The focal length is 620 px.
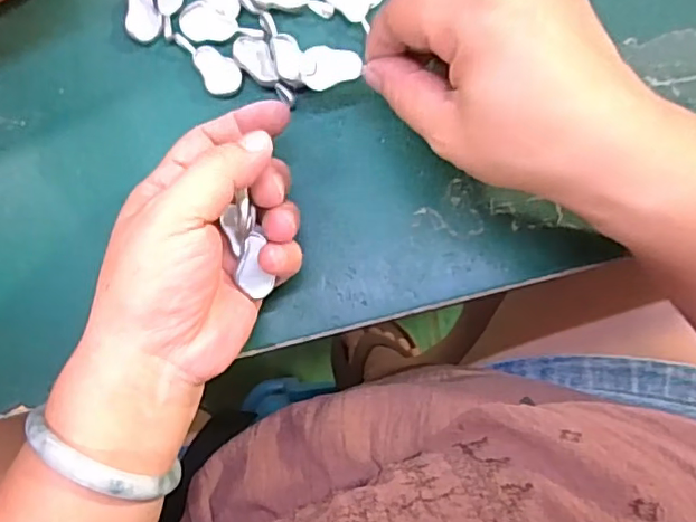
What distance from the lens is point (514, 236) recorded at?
31.2 centimetres

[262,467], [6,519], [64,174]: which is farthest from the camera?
[64,174]

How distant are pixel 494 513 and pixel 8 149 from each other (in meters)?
0.29

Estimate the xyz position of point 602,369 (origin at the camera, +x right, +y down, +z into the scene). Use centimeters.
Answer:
(16.2, 7.3, 42.8)

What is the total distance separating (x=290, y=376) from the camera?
984 mm

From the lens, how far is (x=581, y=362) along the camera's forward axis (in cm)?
43.6

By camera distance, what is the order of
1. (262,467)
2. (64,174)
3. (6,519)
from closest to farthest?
(6,519), (262,467), (64,174)

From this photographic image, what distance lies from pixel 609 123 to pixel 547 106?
0.83 inches

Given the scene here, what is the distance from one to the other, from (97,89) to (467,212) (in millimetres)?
196

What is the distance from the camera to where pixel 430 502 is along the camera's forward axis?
189mm

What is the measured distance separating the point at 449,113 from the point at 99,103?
0.18 metres

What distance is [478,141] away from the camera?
25.2 cm

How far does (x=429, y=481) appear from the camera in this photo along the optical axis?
0.20m

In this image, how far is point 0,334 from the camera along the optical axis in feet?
0.96

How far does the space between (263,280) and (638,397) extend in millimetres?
273

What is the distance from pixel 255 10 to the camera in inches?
12.77

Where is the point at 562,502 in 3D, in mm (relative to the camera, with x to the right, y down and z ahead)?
(58, 67, 175)

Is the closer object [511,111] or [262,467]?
[511,111]

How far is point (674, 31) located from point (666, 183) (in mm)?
127

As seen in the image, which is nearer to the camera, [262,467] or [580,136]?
[580,136]

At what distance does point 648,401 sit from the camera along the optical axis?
416 millimetres

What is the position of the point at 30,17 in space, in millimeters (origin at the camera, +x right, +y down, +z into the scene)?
(-168, -128, 326)
